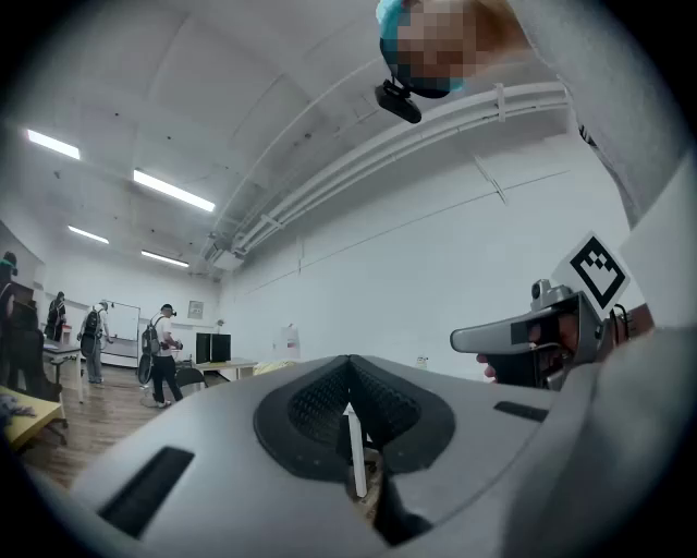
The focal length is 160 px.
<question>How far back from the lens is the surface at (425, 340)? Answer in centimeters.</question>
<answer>~123.1 cm.</answer>
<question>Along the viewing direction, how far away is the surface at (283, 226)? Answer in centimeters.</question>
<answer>~227.1 cm.</answer>
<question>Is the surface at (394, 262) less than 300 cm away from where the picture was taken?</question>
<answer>Yes.</answer>
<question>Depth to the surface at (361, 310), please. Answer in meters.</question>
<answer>~1.641 m.</answer>
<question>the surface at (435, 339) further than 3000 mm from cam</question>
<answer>No.</answer>
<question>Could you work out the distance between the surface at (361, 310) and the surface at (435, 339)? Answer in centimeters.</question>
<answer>~74.6 cm.</answer>
